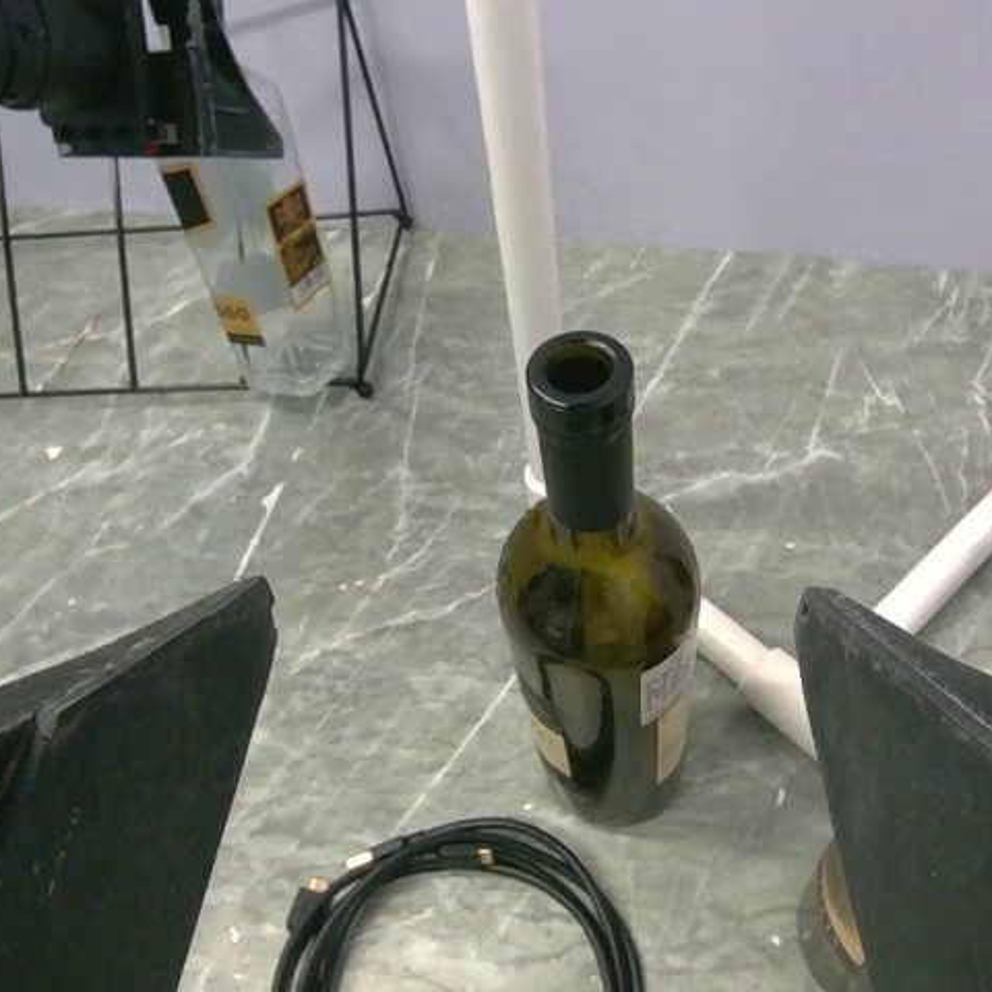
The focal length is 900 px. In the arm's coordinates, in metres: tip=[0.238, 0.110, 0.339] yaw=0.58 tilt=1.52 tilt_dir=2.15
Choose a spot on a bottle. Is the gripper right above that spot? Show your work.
Bottle: pixel (600, 569)
Going straight down, the gripper lands at: (621, 962)
Offset right in the image ≈ 0.006 m, after correcting for the viewing angle (in raw pixels, the point is left of the landing spot)
Offset up in the image ≈ 0.082 m
Image right, in the arm's axes = (cos(yaw), sin(yaw)) = (cos(0.58), sin(0.58)) = (0.836, 0.548)
Image up, in the arm's axes = (-sin(yaw), cos(yaw)) = (-0.548, 0.836)
Move = offset right × image right + offset up × image up = 0.006 × (0.836, 0.548) + 0.082 × (-0.548, 0.836) = (-0.040, 0.072) m
New position = tip + move = (0.238, 0.110) + (-0.040, 0.072) = (0.198, 0.182) m
Length of the move = √((-0.040)² + 0.072²) = 0.082 m
Lined up (within 0.02 m)? 0.082 ≥ 0.02, so no
